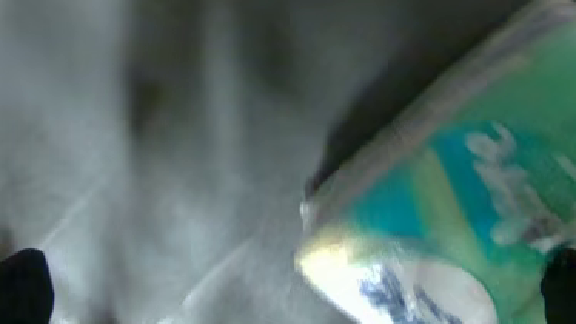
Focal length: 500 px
How far must the arm move sideways so the gripper is aligned with the teal packet at column 552, row 153? Tell me briefly.
Roughly 4.7 centimetres to the right.
What's the image-vertical offset of the teal packet at column 552, row 153 from the gripper's line in the wrist camera? Answer in a sentence.
The teal packet at column 552, row 153 is 2.5 centimetres up.
i need the depth for the teal packet at column 552, row 153
Answer in a sentence.
The teal packet at column 552, row 153 sits about 8.8 centimetres away.
